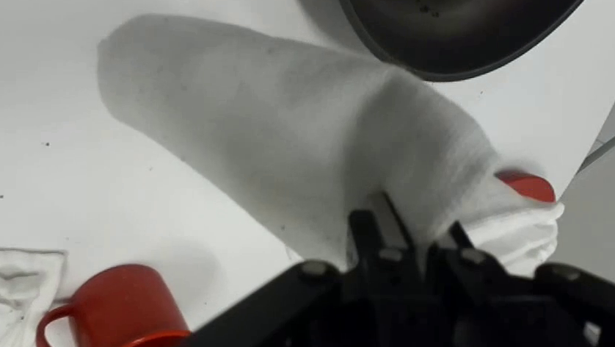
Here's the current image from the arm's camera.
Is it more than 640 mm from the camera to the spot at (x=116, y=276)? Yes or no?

No.

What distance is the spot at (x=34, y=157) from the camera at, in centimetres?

~33.8 cm.

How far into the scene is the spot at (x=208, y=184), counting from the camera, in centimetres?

~42.8 cm.

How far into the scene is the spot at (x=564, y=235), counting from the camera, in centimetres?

~107.7 cm.

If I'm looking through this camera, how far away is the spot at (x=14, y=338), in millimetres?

~390 mm.

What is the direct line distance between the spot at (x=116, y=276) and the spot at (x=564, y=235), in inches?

~36.7 in.

